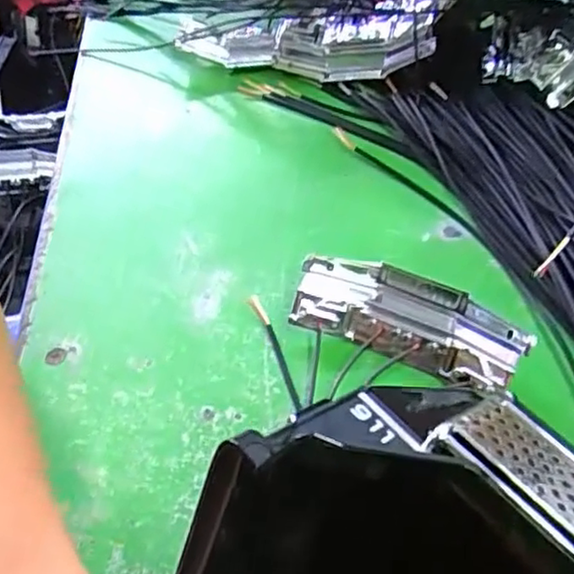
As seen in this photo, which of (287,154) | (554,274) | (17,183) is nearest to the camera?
(554,274)

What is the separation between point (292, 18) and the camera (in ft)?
1.390

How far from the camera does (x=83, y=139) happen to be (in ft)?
1.354

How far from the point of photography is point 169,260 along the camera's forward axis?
34.5 centimetres

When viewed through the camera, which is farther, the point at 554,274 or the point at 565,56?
the point at 565,56

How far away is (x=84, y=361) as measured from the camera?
0.993ft

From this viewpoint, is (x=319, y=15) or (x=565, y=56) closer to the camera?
(x=565, y=56)

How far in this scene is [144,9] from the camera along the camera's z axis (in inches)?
19.05

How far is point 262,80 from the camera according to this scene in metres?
0.431

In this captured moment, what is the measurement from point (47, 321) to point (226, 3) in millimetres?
239

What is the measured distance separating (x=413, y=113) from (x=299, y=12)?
0.331 feet

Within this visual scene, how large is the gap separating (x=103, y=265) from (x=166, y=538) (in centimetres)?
15.1

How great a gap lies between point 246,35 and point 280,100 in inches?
2.46

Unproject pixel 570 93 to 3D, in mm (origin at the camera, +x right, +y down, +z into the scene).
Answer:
(150, -103, 364)

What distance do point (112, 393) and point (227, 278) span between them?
79mm

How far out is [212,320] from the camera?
311 millimetres

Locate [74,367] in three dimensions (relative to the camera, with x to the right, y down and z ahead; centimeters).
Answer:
(-9.6, 3.6, 30.1)

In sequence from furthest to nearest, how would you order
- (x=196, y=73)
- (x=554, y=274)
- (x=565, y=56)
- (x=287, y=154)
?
(x=196, y=73) → (x=287, y=154) → (x=565, y=56) → (x=554, y=274)

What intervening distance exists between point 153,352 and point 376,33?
0.796 ft

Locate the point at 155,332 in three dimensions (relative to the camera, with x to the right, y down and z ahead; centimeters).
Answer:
(-6.1, 2.1, 31.1)

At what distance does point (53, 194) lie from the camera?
37.4 centimetres

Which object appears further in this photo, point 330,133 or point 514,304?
point 330,133

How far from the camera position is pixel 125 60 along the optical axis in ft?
1.503
